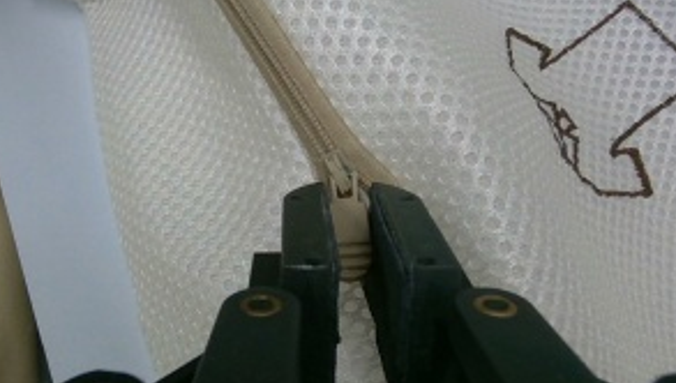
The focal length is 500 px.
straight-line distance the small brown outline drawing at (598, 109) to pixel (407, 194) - 11.2 cm
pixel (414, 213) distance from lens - 8.6 cm
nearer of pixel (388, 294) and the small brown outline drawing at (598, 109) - pixel (388, 294)
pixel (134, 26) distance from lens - 15.0 cm
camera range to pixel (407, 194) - 9.1 cm
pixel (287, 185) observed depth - 10.6 cm
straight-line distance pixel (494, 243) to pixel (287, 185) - 4.3 cm
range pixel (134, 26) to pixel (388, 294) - 12.0 cm
